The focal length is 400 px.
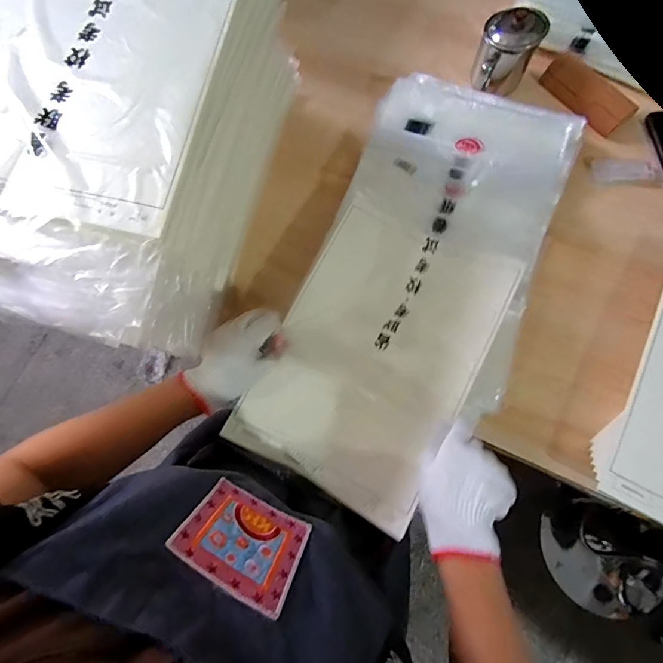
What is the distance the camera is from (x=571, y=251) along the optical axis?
62.2cm

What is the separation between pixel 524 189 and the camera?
590 mm

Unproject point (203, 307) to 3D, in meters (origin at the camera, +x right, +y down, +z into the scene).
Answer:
(-0.162, -0.030, 0.511)

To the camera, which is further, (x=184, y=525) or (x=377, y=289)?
(x=377, y=289)

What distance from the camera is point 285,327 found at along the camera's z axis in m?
0.54

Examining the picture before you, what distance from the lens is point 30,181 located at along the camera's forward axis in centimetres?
34.4

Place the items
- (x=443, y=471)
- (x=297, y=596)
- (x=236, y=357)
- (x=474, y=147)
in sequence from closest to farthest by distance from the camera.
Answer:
(x=297, y=596)
(x=443, y=471)
(x=236, y=357)
(x=474, y=147)

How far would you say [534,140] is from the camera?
617 millimetres

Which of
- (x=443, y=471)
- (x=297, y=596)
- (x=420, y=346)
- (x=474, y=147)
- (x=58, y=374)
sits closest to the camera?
(x=297, y=596)

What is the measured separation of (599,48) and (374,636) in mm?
887

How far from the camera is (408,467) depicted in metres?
0.45

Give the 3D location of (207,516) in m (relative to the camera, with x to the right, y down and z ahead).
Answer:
(-0.086, 0.129, 0.280)

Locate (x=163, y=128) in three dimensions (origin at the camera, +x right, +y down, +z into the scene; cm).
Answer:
(-14.7, -17.8, 35.2)

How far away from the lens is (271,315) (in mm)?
476

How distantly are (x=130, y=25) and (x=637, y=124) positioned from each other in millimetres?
741

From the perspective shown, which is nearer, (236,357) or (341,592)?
(341,592)

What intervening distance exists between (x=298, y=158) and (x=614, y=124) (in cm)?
50.7

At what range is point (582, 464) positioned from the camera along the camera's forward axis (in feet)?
1.69

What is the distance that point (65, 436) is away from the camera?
0.41 metres

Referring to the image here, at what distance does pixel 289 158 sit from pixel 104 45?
32.5cm

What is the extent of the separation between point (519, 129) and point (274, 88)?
1.239ft

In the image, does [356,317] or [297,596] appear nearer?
[297,596]

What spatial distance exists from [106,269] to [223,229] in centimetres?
20.5
